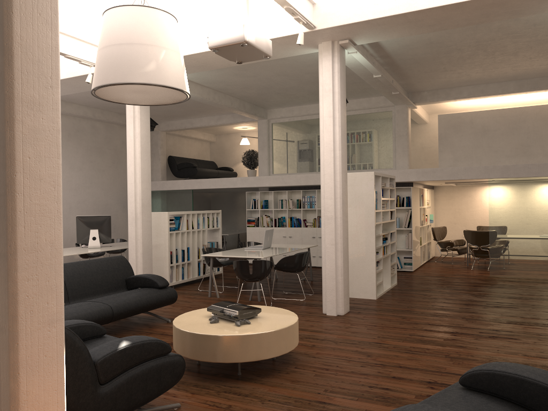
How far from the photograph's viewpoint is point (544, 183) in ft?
40.3

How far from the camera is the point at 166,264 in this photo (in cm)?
1150

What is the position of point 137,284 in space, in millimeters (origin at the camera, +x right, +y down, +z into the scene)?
(-2468, 1435, 8568)

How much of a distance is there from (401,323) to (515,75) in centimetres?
817

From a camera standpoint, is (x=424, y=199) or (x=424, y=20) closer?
(x=424, y=20)

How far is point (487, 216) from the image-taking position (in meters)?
16.9

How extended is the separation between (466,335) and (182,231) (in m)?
7.19

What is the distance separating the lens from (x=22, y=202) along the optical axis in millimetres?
3012

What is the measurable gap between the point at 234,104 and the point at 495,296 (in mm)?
8928

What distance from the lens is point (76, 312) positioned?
6683mm

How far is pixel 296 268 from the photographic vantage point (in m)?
10.2

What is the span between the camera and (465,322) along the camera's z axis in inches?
315

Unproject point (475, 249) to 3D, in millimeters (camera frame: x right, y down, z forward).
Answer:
(5993, 1313, 14115)

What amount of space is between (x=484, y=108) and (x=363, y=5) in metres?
11.0

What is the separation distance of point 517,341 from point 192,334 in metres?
4.71

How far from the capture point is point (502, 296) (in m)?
10.2

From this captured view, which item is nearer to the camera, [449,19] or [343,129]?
[449,19]

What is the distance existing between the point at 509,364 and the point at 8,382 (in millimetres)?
3488

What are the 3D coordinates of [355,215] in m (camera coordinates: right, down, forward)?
(1.75, 0.22, 10.22)

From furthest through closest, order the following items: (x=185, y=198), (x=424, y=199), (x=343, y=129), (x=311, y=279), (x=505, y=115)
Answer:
(x=185, y=198) > (x=424, y=199) > (x=505, y=115) > (x=311, y=279) > (x=343, y=129)

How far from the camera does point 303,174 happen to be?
1487cm

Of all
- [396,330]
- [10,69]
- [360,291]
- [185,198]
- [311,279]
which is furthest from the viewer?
[185,198]

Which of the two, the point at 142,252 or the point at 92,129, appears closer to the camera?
the point at 142,252
